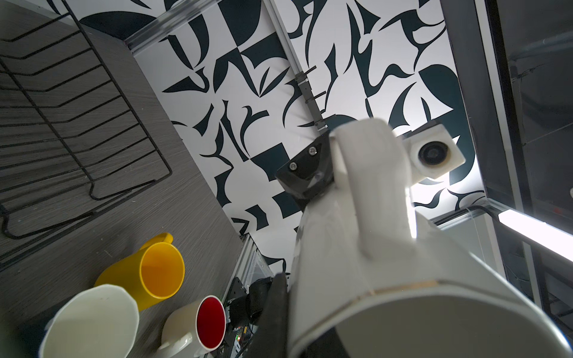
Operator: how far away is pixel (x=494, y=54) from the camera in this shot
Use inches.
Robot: 64.2 in
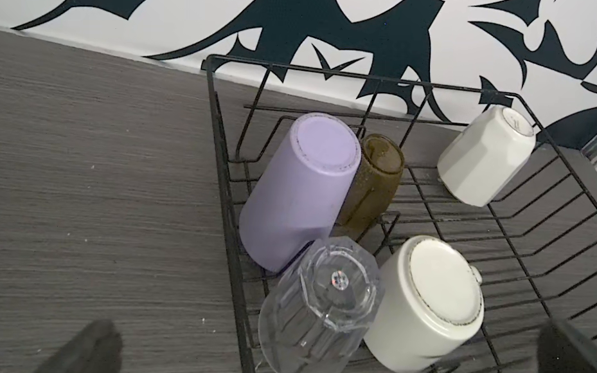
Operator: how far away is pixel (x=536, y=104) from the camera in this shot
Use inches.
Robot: 29.0 in
